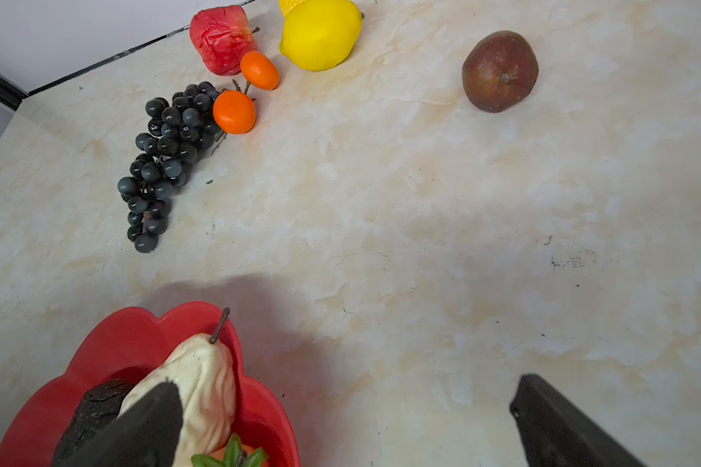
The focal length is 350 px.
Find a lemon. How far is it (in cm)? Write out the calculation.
Location: (321, 30)
Opposite edges: (288, 14), (352, 48)
Size in the image = sqrt((352 - 288)^2 + (48 - 14)^2) = 72 px
Actual size: about 7.0 cm
Depth = focal length * actual size / size in the image = 350 * 7.0 / 72 = 34.0 cm
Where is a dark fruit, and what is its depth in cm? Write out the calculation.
Location: (500, 71)
Opposite edges: (481, 40), (516, 102)
Size in the image = sqrt((516 - 481)^2 + (102 - 40)^2) = 71 px
Actual size: about 4.9 cm
Depth = focal length * actual size / size in the image = 350 * 4.9 / 71 = 24.2 cm
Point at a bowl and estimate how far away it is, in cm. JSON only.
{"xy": [132, 341], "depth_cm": 26.4}
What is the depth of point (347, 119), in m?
0.334
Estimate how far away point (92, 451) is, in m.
0.070
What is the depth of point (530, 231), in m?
0.229
